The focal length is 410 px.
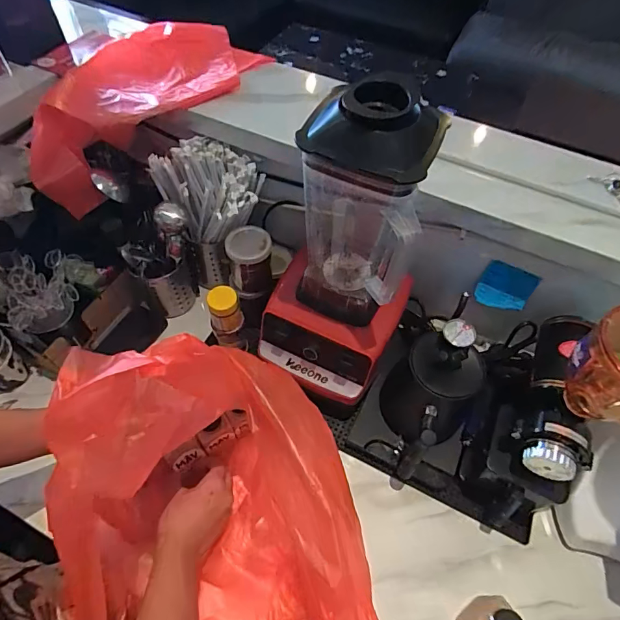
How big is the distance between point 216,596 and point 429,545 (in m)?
0.302

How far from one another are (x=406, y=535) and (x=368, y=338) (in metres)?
0.292

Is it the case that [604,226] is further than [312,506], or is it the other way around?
[604,226]

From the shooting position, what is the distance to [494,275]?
62.4 cm

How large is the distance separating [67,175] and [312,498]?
1.872 feet

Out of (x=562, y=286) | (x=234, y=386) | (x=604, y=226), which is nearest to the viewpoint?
(x=234, y=386)

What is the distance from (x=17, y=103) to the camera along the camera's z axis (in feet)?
2.139

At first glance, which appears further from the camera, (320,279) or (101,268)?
(101,268)

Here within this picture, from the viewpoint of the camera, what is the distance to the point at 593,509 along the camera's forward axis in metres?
0.552

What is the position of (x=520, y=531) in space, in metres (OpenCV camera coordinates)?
(0.305, 0.322, 0.602)

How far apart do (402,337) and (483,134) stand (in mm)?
359

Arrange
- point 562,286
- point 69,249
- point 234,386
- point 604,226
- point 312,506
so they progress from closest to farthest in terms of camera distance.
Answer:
point 312,506
point 234,386
point 604,226
point 562,286
point 69,249

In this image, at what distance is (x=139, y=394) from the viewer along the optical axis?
38.5 cm

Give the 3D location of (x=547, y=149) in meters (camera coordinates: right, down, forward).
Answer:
(0.350, -0.237, 0.610)

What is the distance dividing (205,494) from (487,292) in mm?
502

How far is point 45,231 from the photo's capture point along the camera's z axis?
26.28 inches

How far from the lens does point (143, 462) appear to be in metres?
0.396

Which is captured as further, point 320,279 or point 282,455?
point 320,279

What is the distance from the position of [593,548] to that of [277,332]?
0.543m

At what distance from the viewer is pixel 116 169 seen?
739 mm

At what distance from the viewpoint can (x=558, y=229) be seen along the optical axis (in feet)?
1.760

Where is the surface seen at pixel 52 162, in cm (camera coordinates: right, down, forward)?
(-37.6, -21.6, 60.7)

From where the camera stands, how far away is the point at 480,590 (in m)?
0.563
